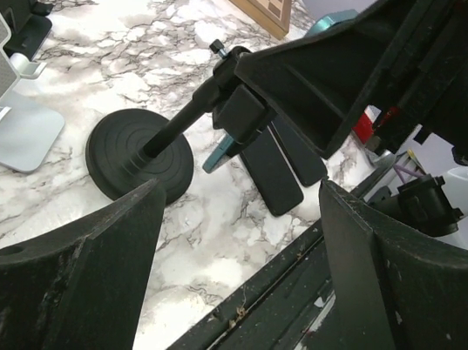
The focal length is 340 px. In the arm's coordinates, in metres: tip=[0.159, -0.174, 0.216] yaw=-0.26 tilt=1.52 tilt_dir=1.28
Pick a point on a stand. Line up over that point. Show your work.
Stand: pixel (141, 160)
Spot straight below the gripper: (94, 283)
Gap right in the image: about 0.008 m
Gap up in the image: about 0.113 m
Image right, in the arm's axes = (cos(yaw), sin(yaw)) = (cos(-0.26), sin(-0.26)) = (0.966, -0.257)
Image up, in the arm's axes = (-sin(yaw), cos(yaw)) = (0.257, 0.966)
Move = gap right * image right + gap up * image up = 0.008 * (0.966, -0.257) + 0.113 * (0.257, 0.966) = (0.037, 0.107) m
Target = tip + move = (0.159, -0.174) + (0.037, 0.107) = (0.196, -0.067) m
Length of the move = sqrt(0.037^2 + 0.107^2) = 0.113 m
Lined up before moving (within 0.02 m)? 0.113 >= 0.02, so no
